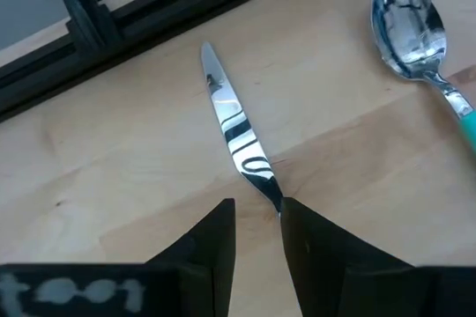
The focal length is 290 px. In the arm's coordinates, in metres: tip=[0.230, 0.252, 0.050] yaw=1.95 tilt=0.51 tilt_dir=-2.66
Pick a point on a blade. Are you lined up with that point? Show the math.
Blade: at (245, 149)
Where the gripper would land: (258, 209)
Gap right in the picture ~ -0.007 m
Gap up in the picture ~ 0.035 m
Picture right, in the arm's axes = (cos(yaw), sin(yaw)) = (cos(1.95), sin(1.95)) = (-0.370, 0.929)
Picture up, in the arm's axes = (-sin(yaw), cos(yaw)) = (-0.929, -0.370)
Move = gap right * picture right + gap up * picture up = -0.007 * (-0.370, 0.929) + 0.035 * (-0.929, -0.370) = (-0.030, -0.019) m
Goal = tip + move = (0.230, 0.252) + (-0.030, -0.019) = (0.200, 0.233) m
Distance to move = sqrt((-0.030)**2 + (-0.019)**2) = 0.036 m
Lined up (within 0.02 m)? 0.036 >= 0.02, so no
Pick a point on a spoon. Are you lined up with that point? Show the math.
Spoon: at (407, 26)
Where the gripper would land: (258, 209)
Gap right in the picture ~ 0.080 m
Gap up in the picture ~ 0.096 m
Picture right, in the arm's axes = (cos(yaw), sin(yaw)) = (cos(1.95), sin(1.95)) = (-0.370, 0.929)
Picture up, in the arm's axes = (-sin(yaw), cos(yaw)) = (-0.929, -0.370)
Move = gap right * picture right + gap up * picture up = 0.080 * (-0.370, 0.929) + 0.096 * (-0.929, -0.370) = (-0.119, 0.039) m
Goal = tip + move = (0.230, 0.252) + (-0.119, 0.039) = (0.111, 0.291) m
Distance to move = sqrt((-0.119)**2 + 0.039**2) = 0.125 m
Lined up (within 0.02 m)? 0.125 >= 0.02, so no
